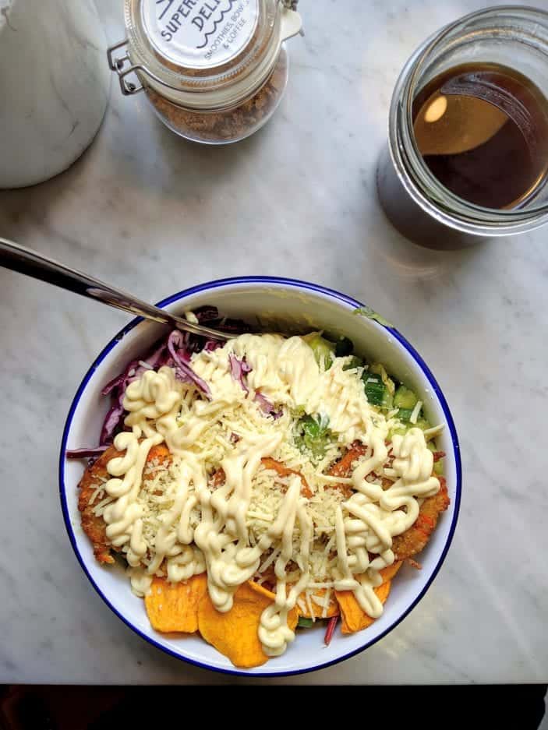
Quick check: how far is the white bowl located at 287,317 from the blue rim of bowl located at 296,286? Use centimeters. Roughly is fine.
4 centimeters
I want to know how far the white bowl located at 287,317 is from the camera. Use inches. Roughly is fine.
22 inches
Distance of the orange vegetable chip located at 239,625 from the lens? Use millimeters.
519 millimeters
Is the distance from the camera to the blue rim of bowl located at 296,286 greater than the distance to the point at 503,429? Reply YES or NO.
NO
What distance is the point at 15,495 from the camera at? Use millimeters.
599 millimeters
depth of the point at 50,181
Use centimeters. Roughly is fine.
60 centimeters
